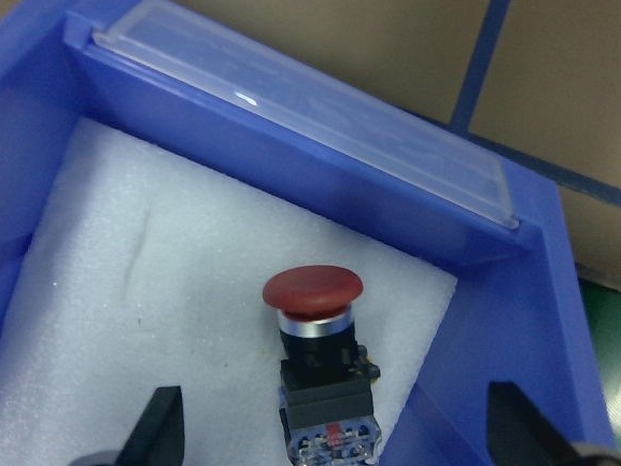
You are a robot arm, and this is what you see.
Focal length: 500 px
- If you rotated the image a half turn, which side of the foam would the red button at (314, 292) be on, left or right?
- Left
- If the robot turned its wrist camera as little as possible so that the foam ended up dead centre, would it turn right or left?
- Left
